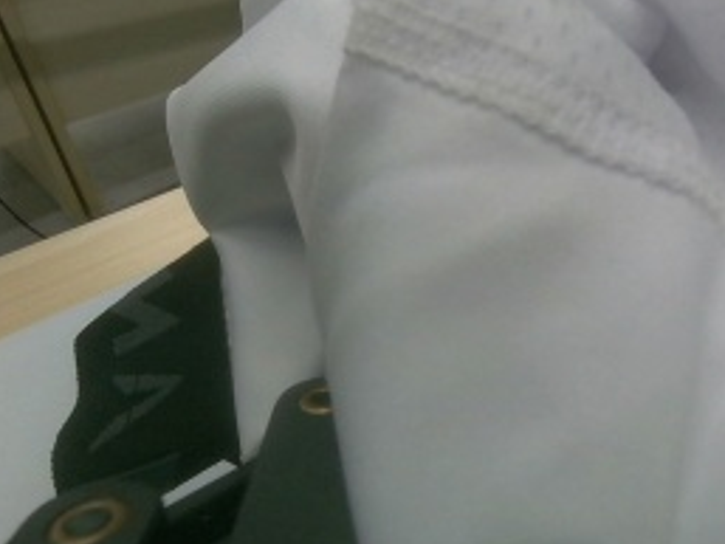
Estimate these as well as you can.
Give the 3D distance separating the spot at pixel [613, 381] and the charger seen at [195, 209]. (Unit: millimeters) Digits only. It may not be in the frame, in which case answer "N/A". N/A
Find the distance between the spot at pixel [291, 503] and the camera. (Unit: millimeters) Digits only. 64
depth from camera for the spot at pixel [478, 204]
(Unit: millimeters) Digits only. 64
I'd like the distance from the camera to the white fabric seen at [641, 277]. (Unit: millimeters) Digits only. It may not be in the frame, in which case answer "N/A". 61
